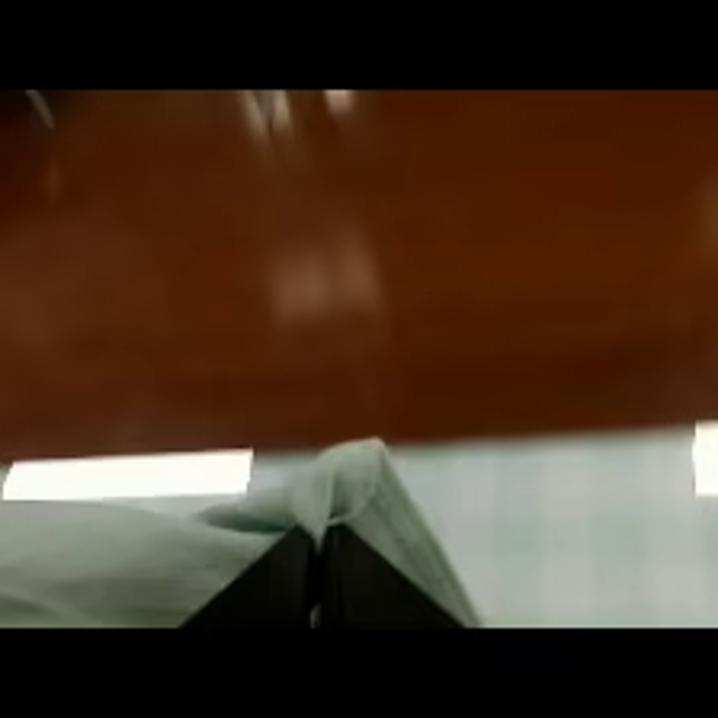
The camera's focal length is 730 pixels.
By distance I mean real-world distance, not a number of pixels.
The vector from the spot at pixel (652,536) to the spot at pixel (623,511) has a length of 0.029 meters.
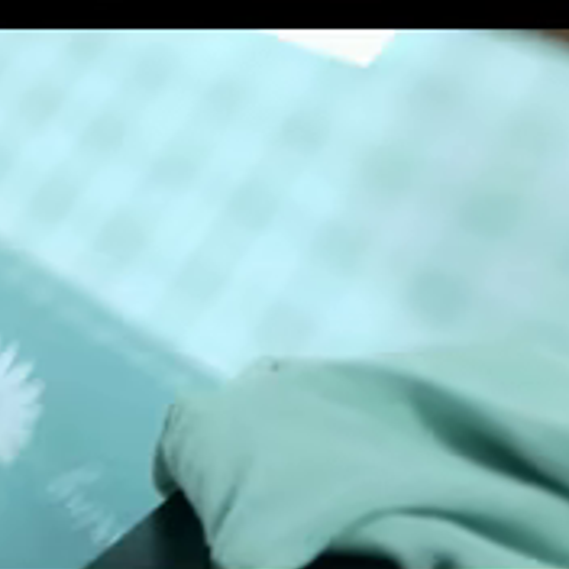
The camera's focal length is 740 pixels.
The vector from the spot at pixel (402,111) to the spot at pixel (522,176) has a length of 0.107 meters.
